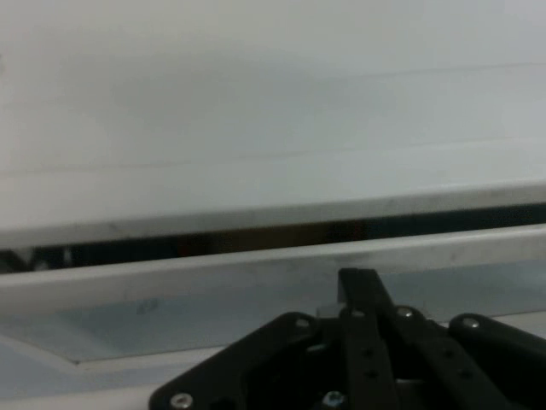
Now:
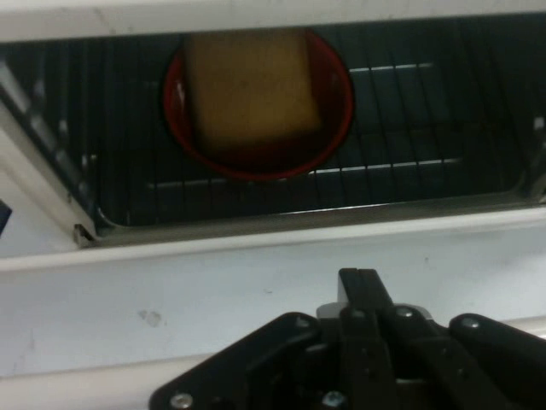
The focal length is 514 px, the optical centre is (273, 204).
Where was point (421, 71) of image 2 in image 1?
hidden
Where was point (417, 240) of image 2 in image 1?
hidden
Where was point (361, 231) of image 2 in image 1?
hidden
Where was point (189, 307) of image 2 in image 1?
out of view
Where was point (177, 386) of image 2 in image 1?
on the gripper
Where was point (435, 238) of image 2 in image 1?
hidden
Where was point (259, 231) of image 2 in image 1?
hidden
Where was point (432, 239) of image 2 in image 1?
hidden
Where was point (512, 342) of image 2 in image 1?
on the gripper
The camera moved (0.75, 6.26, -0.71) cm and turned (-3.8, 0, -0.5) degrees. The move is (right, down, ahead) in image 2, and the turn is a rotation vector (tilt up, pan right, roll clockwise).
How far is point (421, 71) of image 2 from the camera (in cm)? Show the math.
In image 1: hidden, so can't triangulate
Depth ≈ 53.0 cm
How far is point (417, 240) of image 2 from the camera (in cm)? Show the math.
In image 1: hidden, so can't triangulate
Depth ≈ 48.3 cm
